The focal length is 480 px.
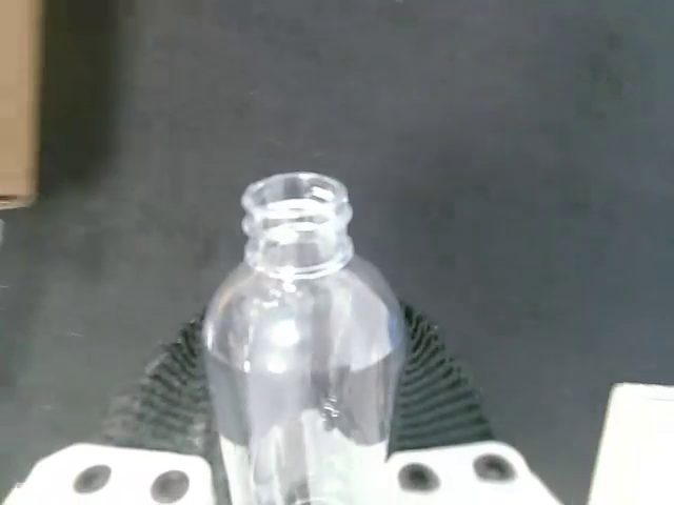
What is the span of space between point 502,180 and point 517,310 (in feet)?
0.216

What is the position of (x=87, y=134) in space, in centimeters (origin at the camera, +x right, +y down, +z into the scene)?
(-10.0, -4.7, 19.8)

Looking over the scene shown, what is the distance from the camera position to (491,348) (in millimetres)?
240

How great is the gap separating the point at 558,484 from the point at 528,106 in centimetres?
19.6

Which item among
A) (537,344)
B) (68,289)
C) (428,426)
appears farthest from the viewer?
(537,344)

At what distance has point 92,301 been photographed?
206mm

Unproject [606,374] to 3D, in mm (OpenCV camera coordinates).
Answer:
(144, 67, 251)

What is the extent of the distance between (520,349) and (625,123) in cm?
12.4

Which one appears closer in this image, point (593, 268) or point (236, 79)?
point (236, 79)

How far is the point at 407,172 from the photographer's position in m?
0.223

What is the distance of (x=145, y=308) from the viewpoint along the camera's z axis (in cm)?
21.1

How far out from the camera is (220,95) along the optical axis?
0.674ft

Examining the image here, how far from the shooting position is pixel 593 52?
0.759ft

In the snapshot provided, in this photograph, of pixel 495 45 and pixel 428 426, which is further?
pixel 495 45

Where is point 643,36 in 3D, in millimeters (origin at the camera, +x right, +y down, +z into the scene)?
(154, -104, 235)

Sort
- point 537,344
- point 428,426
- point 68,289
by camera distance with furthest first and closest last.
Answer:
point 537,344
point 68,289
point 428,426

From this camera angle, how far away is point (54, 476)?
74 millimetres

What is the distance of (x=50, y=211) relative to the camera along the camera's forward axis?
0.654ft

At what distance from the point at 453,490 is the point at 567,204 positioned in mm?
200

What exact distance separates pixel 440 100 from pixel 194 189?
4.70 inches

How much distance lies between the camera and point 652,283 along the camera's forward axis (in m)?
0.250

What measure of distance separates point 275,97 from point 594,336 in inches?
7.85
